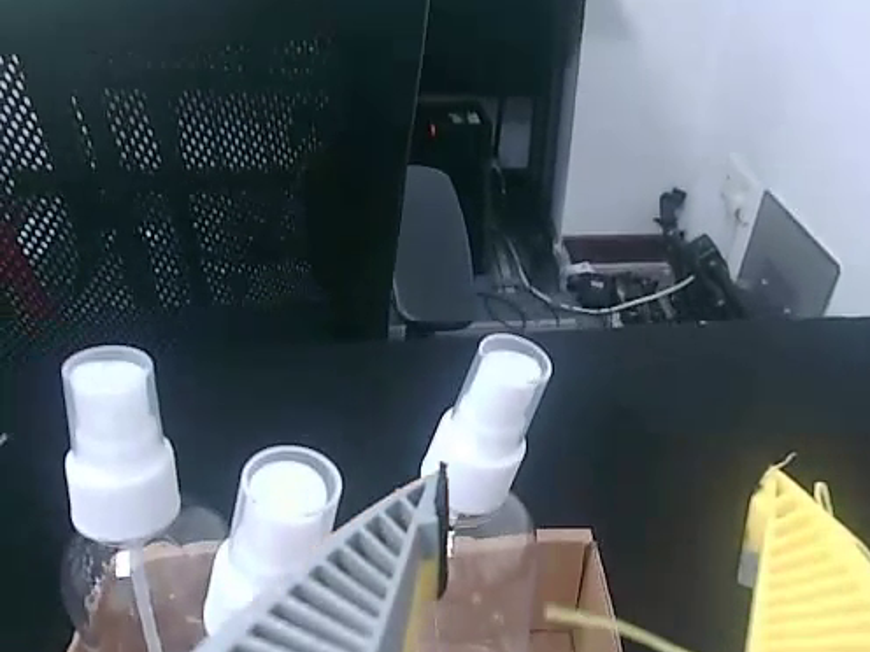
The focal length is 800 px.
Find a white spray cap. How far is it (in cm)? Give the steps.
Location: (123, 482)
Edges: (105, 346), (129, 542)
Apparent span = sqrt((129 - 105)^2 + (542 - 346)^2) = 197 px
True span ≈ 4.5 cm
Depth = focal length * true span / apparent span = 800 * 4.5 / 197 = 18.3 cm
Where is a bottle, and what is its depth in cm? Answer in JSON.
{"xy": [137, 556], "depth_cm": 18.7}
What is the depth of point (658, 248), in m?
1.736
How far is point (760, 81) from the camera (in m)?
1.433
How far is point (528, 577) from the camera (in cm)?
22.0
